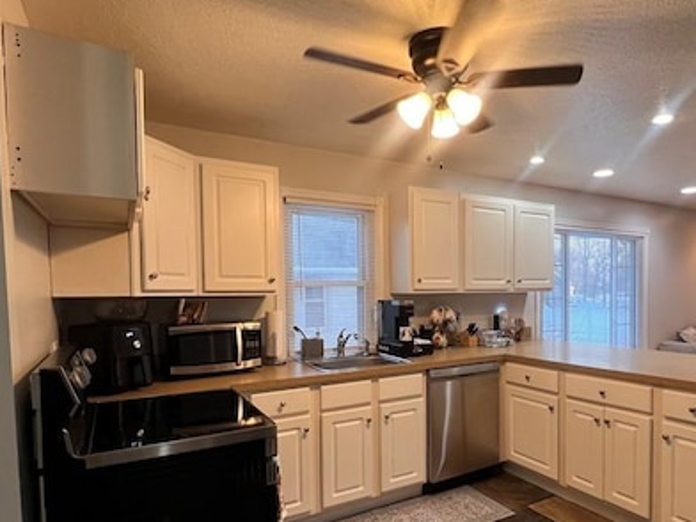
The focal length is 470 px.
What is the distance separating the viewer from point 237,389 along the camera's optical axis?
7.90 feet

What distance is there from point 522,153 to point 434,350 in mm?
1676

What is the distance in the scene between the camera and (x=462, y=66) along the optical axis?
2.03 m

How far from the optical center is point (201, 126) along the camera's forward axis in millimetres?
3242

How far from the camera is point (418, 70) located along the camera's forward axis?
2.07 meters

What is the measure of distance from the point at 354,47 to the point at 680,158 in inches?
119

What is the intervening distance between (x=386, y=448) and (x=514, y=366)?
1.09 metres

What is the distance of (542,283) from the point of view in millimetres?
3944

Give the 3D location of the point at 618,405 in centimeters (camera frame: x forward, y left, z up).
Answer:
(239, -152, -81)

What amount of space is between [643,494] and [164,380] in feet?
8.72

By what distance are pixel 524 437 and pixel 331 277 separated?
5.90ft

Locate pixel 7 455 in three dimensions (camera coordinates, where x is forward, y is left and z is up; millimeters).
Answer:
(1346, 892, -531)

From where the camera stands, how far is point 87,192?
1.64 metres

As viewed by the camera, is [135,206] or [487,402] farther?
[487,402]

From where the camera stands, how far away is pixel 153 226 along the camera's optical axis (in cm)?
255

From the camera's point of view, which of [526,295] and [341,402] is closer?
[341,402]

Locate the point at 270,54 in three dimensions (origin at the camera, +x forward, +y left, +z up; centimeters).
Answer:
(228, 31, 90)

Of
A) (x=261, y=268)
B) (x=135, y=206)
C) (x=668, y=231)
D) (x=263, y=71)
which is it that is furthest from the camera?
(x=668, y=231)

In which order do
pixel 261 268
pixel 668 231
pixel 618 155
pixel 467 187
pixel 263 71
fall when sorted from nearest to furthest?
pixel 263 71 → pixel 261 268 → pixel 618 155 → pixel 467 187 → pixel 668 231

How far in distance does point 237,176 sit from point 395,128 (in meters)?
1.05

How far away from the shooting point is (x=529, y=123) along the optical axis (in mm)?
2989

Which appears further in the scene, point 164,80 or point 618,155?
point 618,155

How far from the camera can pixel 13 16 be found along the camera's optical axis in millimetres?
1817
